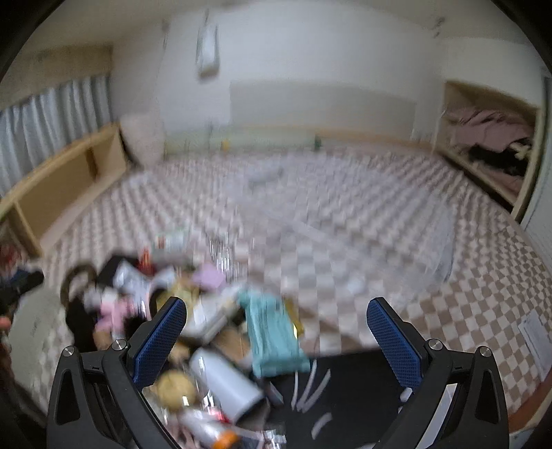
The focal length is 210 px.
Q: Camera-wise, the surface at (346, 364) or the surface at (141, 149), which is closer?
[a] the surface at (141, 149) [b] the surface at (346, 364)
A: b
Q: camera to the surface at (237, 341) distance pls
[a] 298mm [b] 705mm [c] 458mm [d] 193mm
A: a
Q: Work out how far the surface at (318, 398) is from the camera's viewpoint.
[a] 98mm [b] 254mm [c] 158mm [d] 411mm
A: b
Q: Along the optical axis, what's the offset from the surface at (284, 315) to the surface at (340, 285)?
[a] 48mm [b] 81mm
A: b
Q: In the actual world, the surface at (141, 149) is how far from the surface at (284, 315)?
[a] 1087mm [b] 2114mm
A: a
